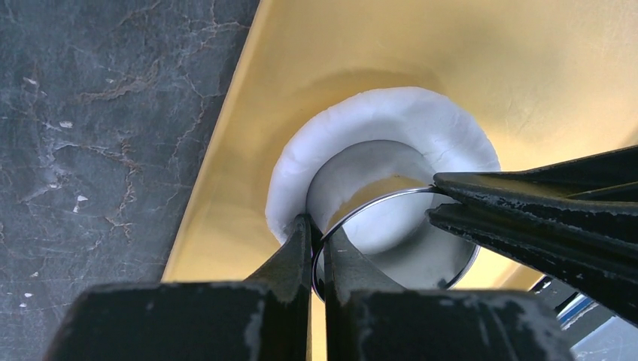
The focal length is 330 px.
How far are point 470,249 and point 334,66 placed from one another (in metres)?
0.094

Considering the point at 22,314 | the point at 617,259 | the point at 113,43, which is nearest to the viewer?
the point at 617,259

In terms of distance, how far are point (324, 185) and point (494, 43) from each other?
0.092 meters

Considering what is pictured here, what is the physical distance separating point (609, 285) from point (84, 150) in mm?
163

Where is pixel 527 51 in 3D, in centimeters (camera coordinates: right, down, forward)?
(8.8, -5.6, 13.9)

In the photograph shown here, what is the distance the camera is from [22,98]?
4.18 inches

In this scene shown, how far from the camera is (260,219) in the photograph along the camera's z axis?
0.153 metres

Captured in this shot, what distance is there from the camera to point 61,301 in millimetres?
152

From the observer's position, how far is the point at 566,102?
15.8cm

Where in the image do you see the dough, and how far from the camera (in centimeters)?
(391, 113), 12.3 centimeters

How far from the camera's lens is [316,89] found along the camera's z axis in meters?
0.127

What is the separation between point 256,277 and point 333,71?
82 mm

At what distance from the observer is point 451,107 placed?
4.96 inches

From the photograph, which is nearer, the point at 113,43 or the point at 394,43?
the point at 113,43

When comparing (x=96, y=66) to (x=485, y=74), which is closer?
(x=96, y=66)

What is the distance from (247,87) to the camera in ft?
0.396

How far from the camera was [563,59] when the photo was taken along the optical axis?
14.5cm

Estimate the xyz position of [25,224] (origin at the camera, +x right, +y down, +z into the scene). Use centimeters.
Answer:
(-11.9, 1.7, 12.9)

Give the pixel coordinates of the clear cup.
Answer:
(391, 241)
